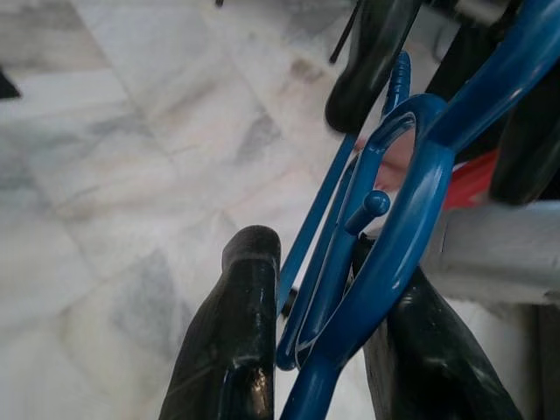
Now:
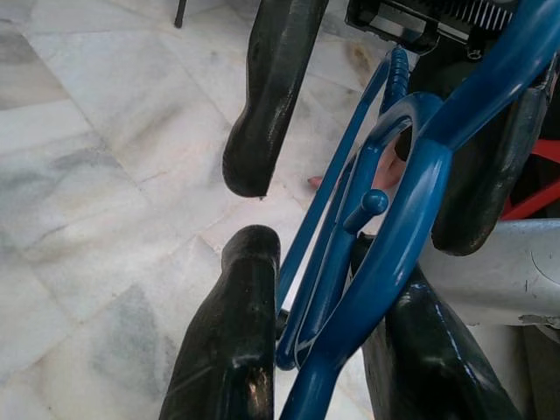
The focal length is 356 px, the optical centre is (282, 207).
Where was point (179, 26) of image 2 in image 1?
[220, 5]
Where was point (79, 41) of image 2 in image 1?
[123, 13]
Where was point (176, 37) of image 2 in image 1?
[216, 16]
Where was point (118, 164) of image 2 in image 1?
[151, 133]
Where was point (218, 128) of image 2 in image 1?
[249, 108]
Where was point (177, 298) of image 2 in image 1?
[196, 268]
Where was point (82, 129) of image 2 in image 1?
[120, 98]
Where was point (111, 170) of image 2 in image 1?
[144, 139]
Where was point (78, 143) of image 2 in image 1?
[115, 111]
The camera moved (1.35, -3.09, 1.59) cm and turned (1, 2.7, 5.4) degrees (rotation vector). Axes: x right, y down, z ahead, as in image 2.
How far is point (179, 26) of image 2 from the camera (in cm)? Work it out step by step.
Match in image 1: (220, 5)
Lens distortion: small
Without the rotation = (220, 5) rotated by (-1, -2.7, -5.4) degrees = (185, 19)
Disparity in y = 19 - 26 = -7 px, too small to triangulate
Depth by eye ≈ 110.4 cm
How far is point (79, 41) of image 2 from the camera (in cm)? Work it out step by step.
Match in image 1: (123, 13)
Lens distortion: small
Without the rotation = (123, 13) rotated by (-1, -2.7, -5.4) degrees = (86, 33)
Disparity in y = 33 - 41 = -8 px, too small to triangulate
Depth by eye ≈ 100.1 cm
